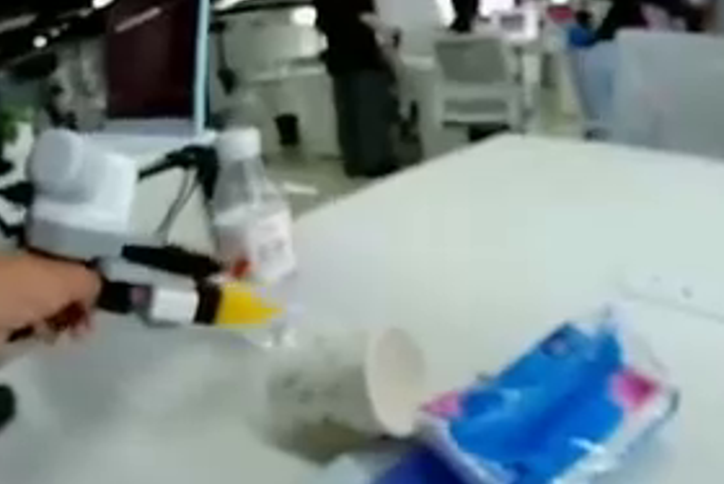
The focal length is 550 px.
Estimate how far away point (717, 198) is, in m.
0.695
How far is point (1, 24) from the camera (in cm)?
403.1
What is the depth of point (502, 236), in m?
0.619
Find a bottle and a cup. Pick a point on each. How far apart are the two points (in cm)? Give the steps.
Bottle: pixel (252, 210), depth: about 40.1 cm
Cup: pixel (355, 379), depth: about 29.3 cm
Gap in the image plane: about 14.0 cm
Depth gap = 40.1 - 29.3 = 10.8 cm
Distance = sqrt(gap in the image plane^2 + depth gap^2) = sqrt(14.0^2 + 10.8^2) = 17.7 cm
